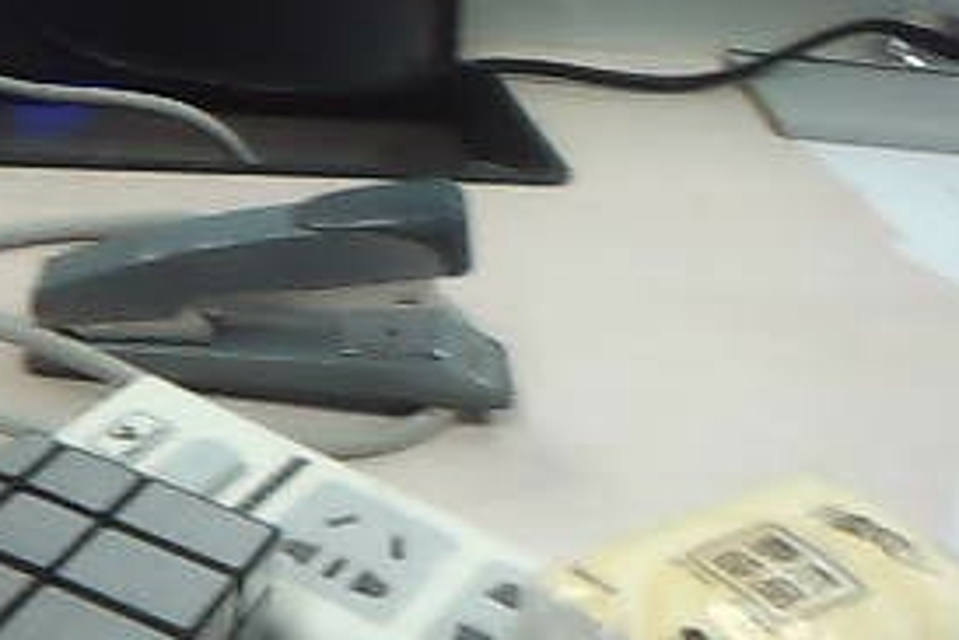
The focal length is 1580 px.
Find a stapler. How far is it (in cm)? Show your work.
Position in the image: (299, 299)
Endpoints: (33, 295), (428, 295)
Apparent span = 428 - 33 = 395 px
True span ≈ 10.7 cm
Distance from the camera = focal length · true span / apparent span = 1580 · 10.7 / 395 = 42.8 cm
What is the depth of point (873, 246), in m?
0.578
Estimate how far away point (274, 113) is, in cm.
62.9
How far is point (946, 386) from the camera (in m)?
0.494
